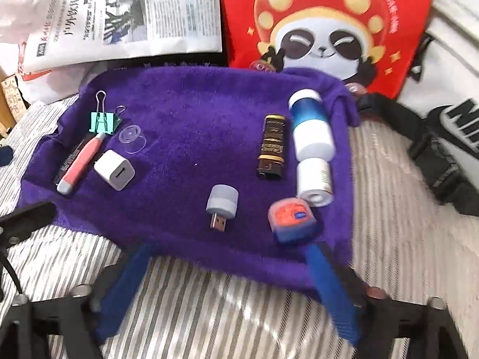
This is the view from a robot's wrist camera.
If you edit the photo so the white charger plug and the brown lighter trade places, would the brown lighter then be on the right or left of the white charger plug?
Answer:
Left.
Which half of the photo could be discarded by mistake without losing the white charger plug, left or right?
Answer:
Right.
